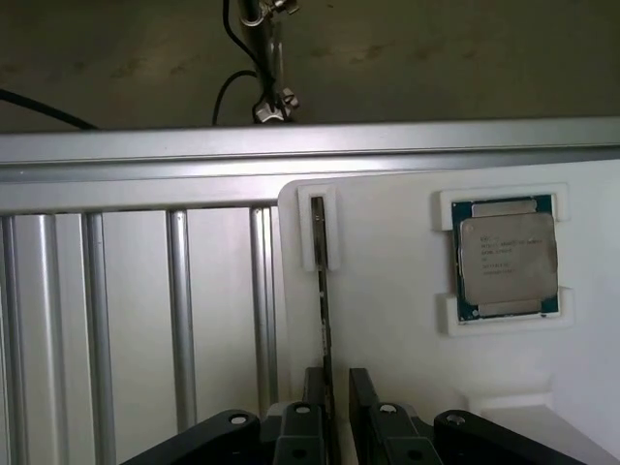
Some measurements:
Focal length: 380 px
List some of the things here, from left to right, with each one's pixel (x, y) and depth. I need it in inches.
metal pole: [93, 224], 7.0 in
metal pole: [177, 221], 7.1 in
metal pole: [256, 23], 13.7 in
metal pole: [261, 218], 7.2 in
white plastic tray: [391, 281], 6.8 in

